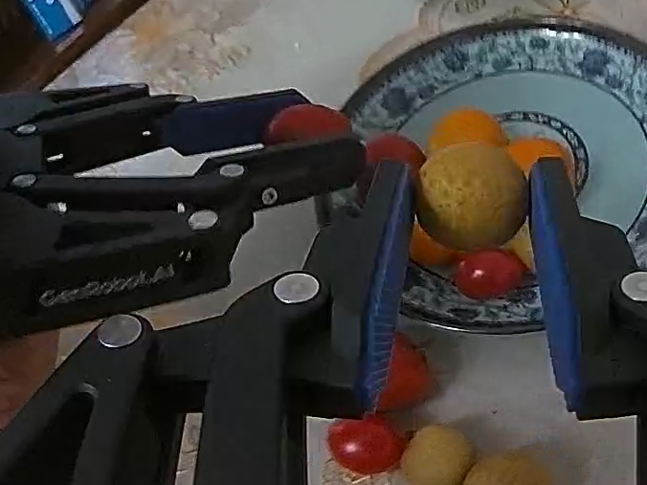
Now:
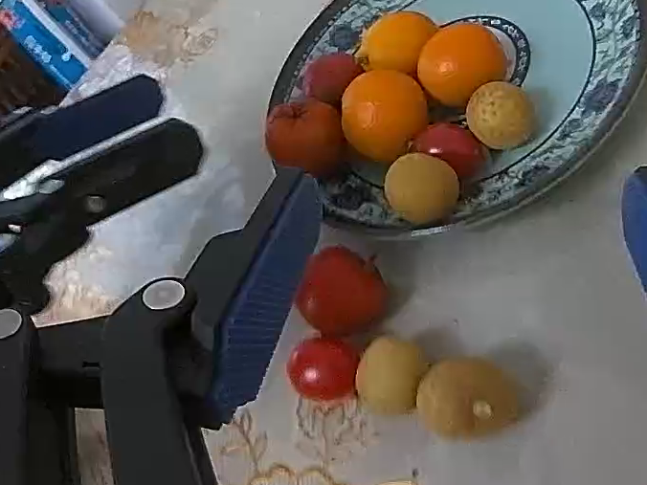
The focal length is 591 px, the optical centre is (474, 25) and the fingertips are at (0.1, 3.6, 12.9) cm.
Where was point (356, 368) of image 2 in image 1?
[403, 449]
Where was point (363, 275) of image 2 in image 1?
[412, 359]
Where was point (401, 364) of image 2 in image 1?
[452, 452]
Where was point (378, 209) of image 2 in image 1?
[430, 294]
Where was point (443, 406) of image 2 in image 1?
out of view
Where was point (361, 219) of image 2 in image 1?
[412, 302]
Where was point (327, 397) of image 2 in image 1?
[364, 470]
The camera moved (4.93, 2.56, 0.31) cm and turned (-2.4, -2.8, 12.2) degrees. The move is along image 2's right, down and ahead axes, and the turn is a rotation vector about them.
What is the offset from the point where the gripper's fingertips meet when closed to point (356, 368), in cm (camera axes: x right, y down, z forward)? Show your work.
In image 1: (403, 449)
Lens distortion: too large to triangulate
Depth ≈ 15.9 cm
Right of the camera ≈ -3.7 cm
Down from the camera ≈ 10.7 cm
Offset = (right, down, depth) - fingertips = (-3.7, 10.7, 15.9) - (0.1, 3.6, 12.9) = (-3.8, 7.1, 3.0) cm
Between the fingers? no
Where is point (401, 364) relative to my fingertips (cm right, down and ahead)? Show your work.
In image 1: (452, 452)
Lens distortion: too large to triangulate
Depth ≈ 15.1 cm
Right of the camera ≈ -2.1 cm
Down from the camera ≈ 9.9 cm
Offset = (right, down, depth) - fingertips = (-2.1, 9.9, 15.1) - (0.1, 3.6, 12.9) = (-2.2, 6.3, 2.2) cm
Between the fingers? no
